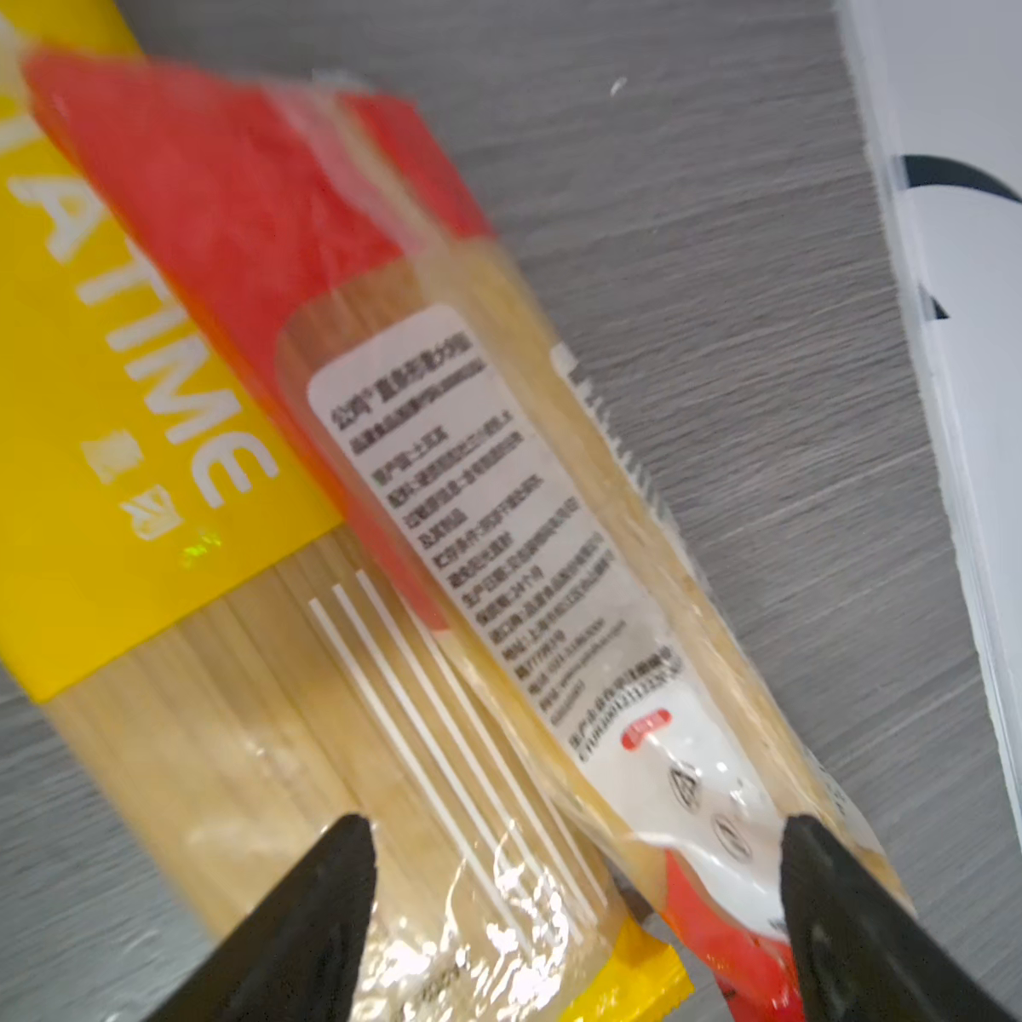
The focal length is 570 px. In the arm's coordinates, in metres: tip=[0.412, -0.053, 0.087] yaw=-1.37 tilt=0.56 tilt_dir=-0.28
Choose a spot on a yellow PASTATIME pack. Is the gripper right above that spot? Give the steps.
Yellow PASTATIME pack: at (14, 381)
Where the gripper would land: (534, 772)
Error right in the image: about -0.100 m
Error up in the image: about 0.076 m
Image right, in the arm's axes = (cos(yaw), sin(yaw)) = (cos(-1.37), sin(-1.37)) = (0.199, -0.980)
Image up, in the arm's axes = (-sin(yaw), cos(yaw)) = (0.980, 0.199)
Move = error right * image right + error up * image up = -0.100 * (0.199, -0.980) + 0.076 * (0.980, 0.199) = (0.055, 0.113) m
New position = tip + move = (0.412, -0.053) + (0.055, 0.113) = (0.467, 0.060) m
Length of the move = sqrt(0.055^2 + 0.113^2) = 0.126 m
Lined up (within 0.02 m)? 0.126 >= 0.02, so no
